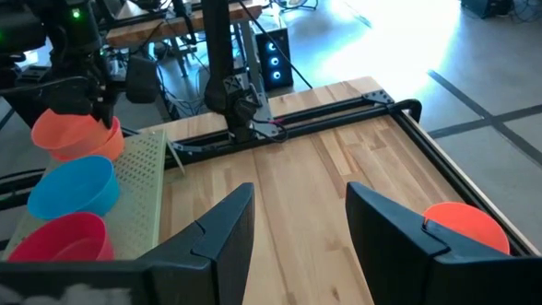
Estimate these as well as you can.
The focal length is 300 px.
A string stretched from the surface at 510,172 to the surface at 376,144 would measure 1.36 metres.
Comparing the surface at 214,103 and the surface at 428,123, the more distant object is the surface at 428,123.
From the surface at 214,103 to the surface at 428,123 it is 1.72 metres.
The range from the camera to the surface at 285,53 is 2.25 metres.
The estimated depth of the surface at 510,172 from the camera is 1.54 metres.
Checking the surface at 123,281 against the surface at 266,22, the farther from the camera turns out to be the surface at 266,22.
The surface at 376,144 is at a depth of 0.67 metres.
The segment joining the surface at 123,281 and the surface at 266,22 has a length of 2.56 metres.
